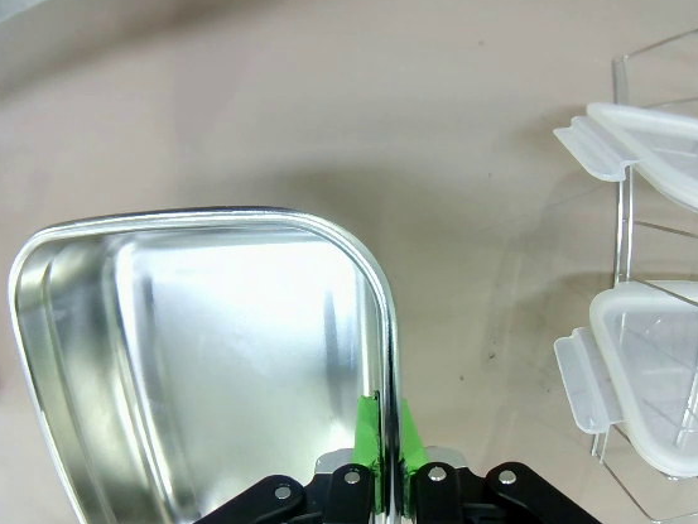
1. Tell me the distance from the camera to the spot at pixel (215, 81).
11.2 in
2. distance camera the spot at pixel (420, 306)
11.7 in
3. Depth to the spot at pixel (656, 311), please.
11.0 in
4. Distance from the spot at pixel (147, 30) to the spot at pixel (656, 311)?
16.6 in
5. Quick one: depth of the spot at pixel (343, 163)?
11.3 in
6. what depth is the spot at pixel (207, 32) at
10.9 in
